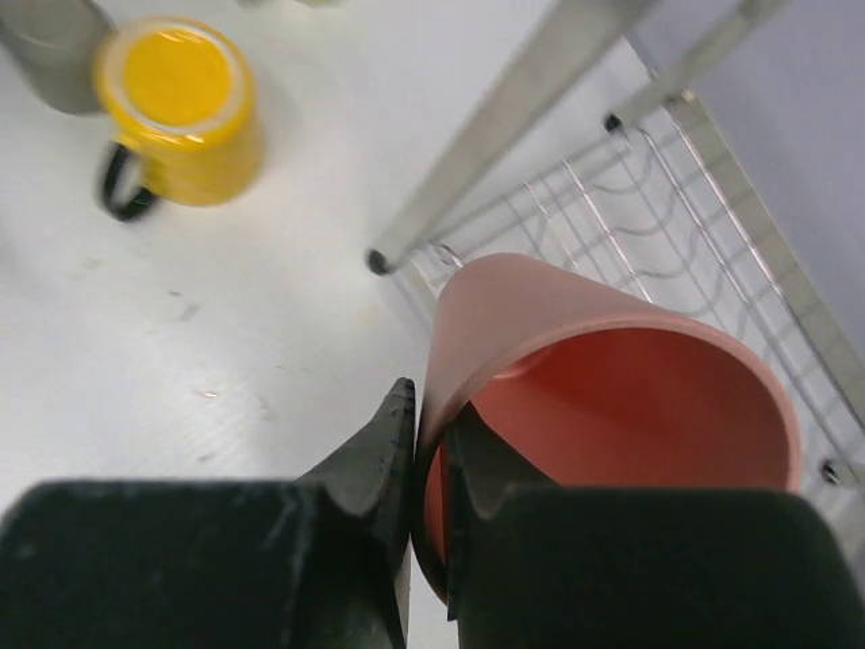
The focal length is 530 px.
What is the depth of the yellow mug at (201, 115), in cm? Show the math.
Real size ≈ 7.5 cm
Edges: (115, 120), (255, 112)
Size in the image = √((255 - 115)² + (120 - 112)²) = 140 px
Distance from the camera = focal length × real size / size in the image = 530 × 7.5 / 140 = 28.4 cm
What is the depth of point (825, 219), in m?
0.485
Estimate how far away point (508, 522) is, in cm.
3.6
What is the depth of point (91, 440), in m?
0.328
